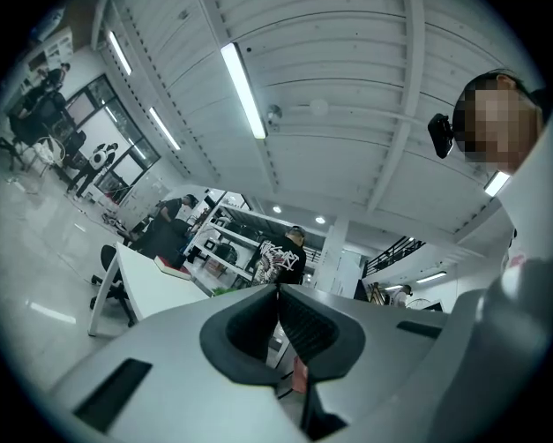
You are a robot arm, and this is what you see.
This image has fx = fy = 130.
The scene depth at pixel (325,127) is 5.1 ft.
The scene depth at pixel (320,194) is 9.0 ft.
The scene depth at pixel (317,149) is 6.3 ft.
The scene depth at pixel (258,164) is 9.0 ft.
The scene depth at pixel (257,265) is 3.7 ft.
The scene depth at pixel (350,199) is 8.0 ft.
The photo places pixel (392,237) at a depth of 13.7 ft.
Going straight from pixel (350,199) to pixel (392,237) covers 11.9 ft.
